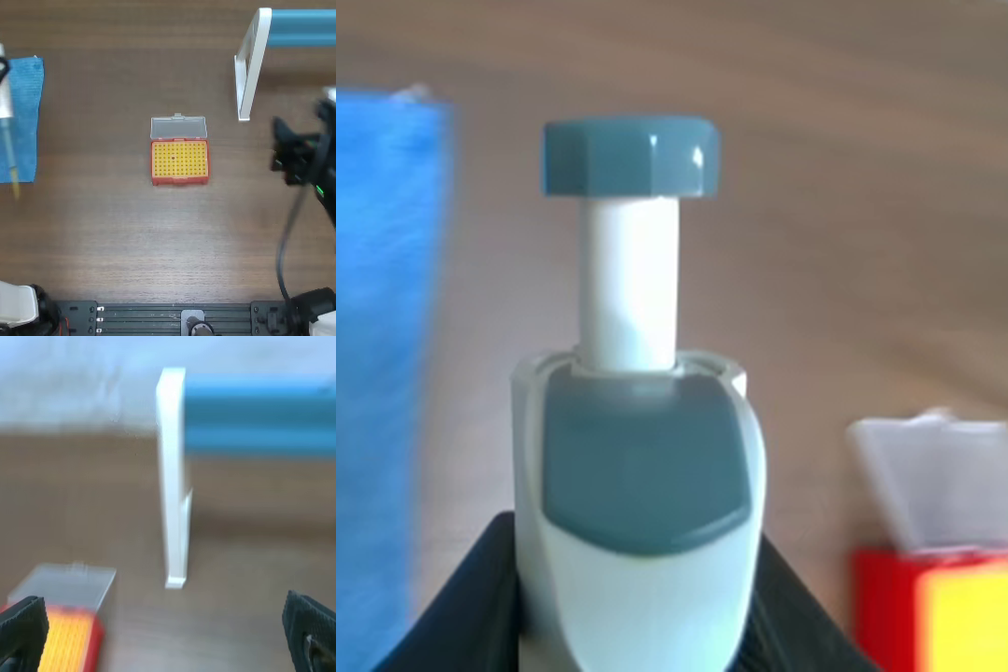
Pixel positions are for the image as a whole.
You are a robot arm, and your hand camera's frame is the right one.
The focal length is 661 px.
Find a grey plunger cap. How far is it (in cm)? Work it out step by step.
Location: (631, 159)
Opposite edges: (544, 157), (718, 157)
Span in the image = 718 - 544 = 174 px
Physical span ≈ 1.9 cm
Distance = focal length * physical span / span in the image = 661 * 1.9 / 174 = 7.2 cm
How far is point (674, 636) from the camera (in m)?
0.063
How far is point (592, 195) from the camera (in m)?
0.070
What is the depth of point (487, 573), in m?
0.076
